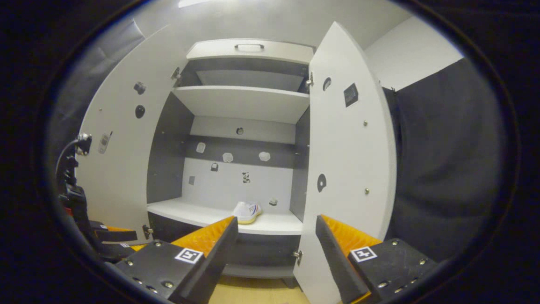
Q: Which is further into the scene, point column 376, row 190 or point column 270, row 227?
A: That's point column 270, row 227.
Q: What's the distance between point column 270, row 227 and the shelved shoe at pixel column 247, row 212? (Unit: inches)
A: Close to 3.2 inches.
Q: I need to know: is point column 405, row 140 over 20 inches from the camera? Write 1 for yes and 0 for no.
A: 1
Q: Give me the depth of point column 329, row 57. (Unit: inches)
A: Approximately 11.2 inches.
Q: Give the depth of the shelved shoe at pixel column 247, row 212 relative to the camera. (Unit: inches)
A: 15.6 inches or so.
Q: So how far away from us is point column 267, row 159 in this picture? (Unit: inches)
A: Its depth is about 26.2 inches.
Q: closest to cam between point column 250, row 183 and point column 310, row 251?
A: Point column 310, row 251 is nearer.
